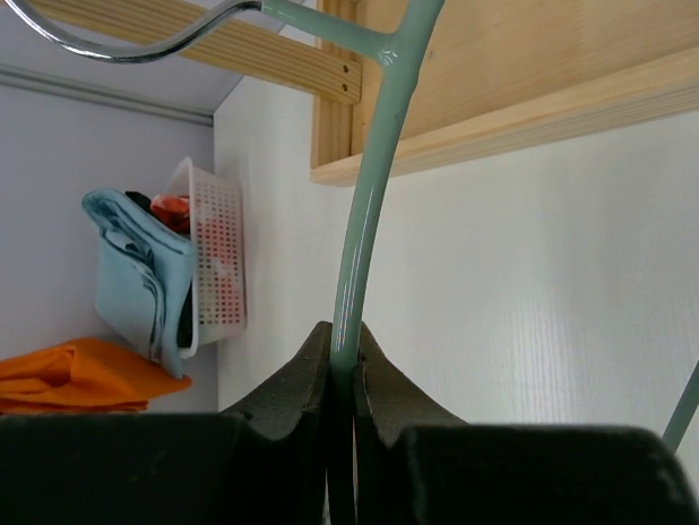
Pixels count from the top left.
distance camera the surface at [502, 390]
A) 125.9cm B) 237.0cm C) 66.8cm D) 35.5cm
D) 35.5cm
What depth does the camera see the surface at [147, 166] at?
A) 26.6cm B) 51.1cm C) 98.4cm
C) 98.4cm
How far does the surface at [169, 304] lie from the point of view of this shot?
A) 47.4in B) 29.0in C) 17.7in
B) 29.0in
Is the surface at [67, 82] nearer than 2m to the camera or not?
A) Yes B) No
A) Yes
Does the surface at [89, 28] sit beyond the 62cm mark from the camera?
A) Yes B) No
B) No
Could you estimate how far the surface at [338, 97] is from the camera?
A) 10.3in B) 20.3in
B) 20.3in
